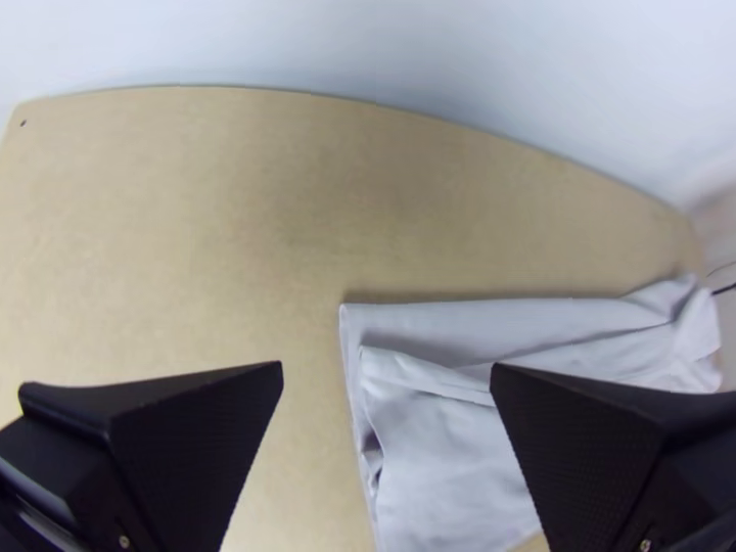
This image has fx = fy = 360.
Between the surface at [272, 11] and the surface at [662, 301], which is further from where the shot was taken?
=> The surface at [662, 301] is deeper.
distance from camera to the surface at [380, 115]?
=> It's 11.4 inches away.
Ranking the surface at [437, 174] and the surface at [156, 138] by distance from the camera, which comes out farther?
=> The surface at [437, 174], it's more distant.
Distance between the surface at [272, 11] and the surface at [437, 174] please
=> approx 7.6 inches
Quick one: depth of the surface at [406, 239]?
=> It's roughly 10.3 inches from the lens.
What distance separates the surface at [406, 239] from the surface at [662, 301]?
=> They're about 16.3 inches apart.
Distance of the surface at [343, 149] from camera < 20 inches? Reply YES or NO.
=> YES
